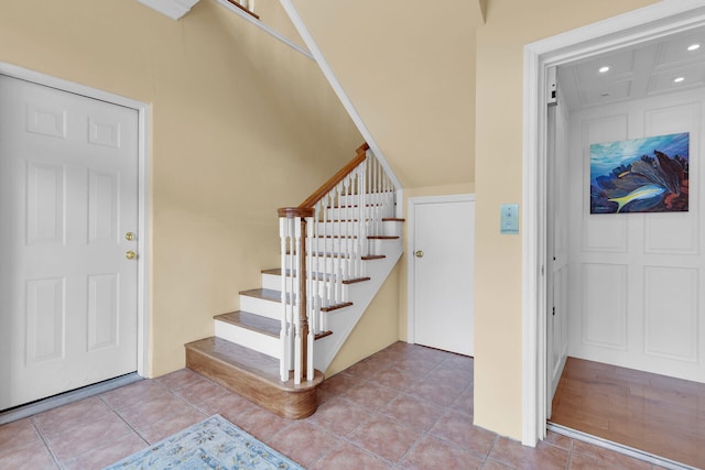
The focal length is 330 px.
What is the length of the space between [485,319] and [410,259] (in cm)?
156

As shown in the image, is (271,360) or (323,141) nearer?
(271,360)

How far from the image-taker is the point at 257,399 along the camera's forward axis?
2158 millimetres

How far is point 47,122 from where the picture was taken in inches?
83.1

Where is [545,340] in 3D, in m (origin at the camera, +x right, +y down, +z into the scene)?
(1.06, 0.58, 1.83)

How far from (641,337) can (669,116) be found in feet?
5.86

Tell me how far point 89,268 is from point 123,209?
0.45 meters

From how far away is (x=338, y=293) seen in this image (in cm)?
270

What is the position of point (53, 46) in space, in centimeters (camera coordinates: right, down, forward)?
(-184, -116, 206)

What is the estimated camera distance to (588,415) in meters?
2.04

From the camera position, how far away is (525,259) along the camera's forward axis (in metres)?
1.74

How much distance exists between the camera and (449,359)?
9.78 feet

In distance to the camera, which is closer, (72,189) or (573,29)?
(573,29)

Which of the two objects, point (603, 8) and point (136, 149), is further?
point (136, 149)

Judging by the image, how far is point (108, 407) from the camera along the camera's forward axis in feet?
6.82

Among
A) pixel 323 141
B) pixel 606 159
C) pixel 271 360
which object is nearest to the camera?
pixel 271 360

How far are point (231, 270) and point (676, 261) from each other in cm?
365

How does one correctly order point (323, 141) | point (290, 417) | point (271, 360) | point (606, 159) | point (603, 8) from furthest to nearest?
point (323, 141) > point (606, 159) > point (271, 360) > point (290, 417) > point (603, 8)

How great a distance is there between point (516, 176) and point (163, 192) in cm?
244

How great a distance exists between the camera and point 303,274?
2.12 metres

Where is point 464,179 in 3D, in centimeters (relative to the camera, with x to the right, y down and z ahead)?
(101, -50, 302)

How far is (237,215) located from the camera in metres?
3.06

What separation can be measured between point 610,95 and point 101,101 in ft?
12.7
